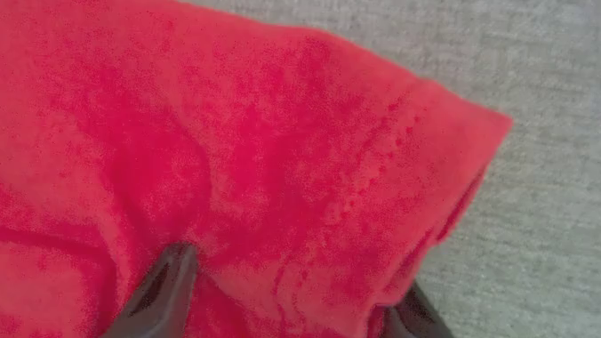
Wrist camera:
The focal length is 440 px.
1. please estimate depth for the bunched red hem at pixel column 308, row 192
9.0 cm.
2. please estimate depth for the surface at column 203, row 238
9.7 cm.
3. please estimate depth for the surface at column 306, row 36
9.2 cm.
